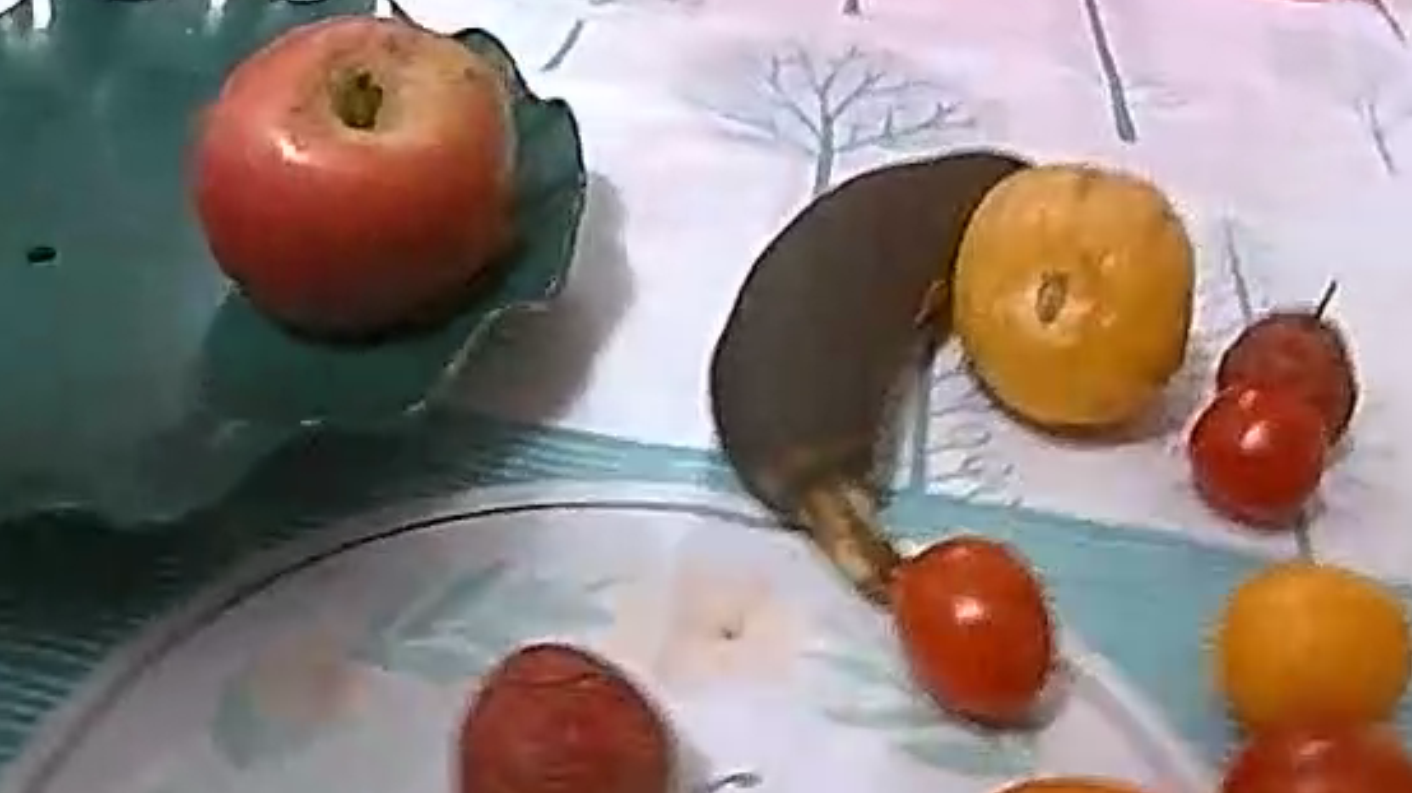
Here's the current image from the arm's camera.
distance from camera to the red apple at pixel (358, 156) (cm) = 27.8
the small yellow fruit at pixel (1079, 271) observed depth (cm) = 30.0
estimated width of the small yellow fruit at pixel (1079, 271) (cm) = 4.8
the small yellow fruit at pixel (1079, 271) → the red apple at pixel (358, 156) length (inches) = 5.6
